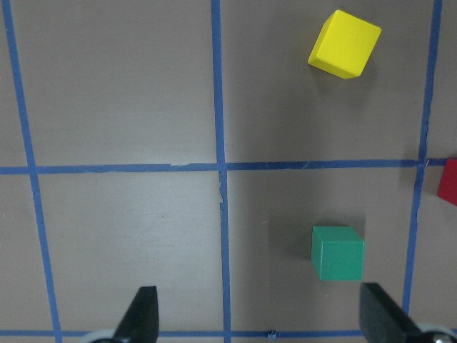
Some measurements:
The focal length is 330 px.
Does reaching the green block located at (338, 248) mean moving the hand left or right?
right
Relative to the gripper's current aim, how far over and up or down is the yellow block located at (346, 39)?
10.1 centimeters right, then 16.9 centimeters up
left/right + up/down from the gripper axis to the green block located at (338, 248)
11.0 centimeters right, then 5.3 centimeters down
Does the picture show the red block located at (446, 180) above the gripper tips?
yes
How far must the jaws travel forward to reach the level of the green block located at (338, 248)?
around 21.5 centimeters
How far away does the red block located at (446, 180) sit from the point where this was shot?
around 39.9 centimeters
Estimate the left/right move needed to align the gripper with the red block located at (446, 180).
24.7 centimeters right
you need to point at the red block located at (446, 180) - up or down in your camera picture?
up
